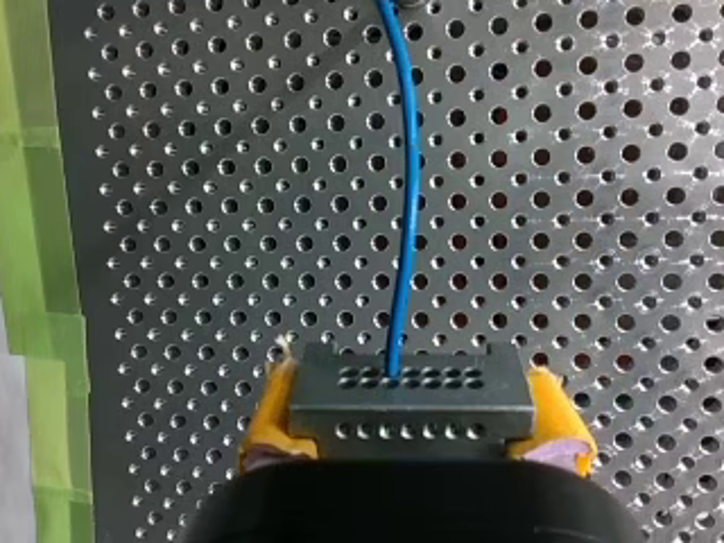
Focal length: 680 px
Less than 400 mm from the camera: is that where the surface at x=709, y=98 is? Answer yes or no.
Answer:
yes
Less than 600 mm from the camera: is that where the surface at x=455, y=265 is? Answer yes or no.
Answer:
yes
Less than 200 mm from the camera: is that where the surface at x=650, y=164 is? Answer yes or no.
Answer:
no
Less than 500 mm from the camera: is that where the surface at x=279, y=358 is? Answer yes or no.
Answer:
yes
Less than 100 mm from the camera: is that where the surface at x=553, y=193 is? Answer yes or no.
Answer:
no
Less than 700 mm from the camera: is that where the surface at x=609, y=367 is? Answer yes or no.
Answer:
yes
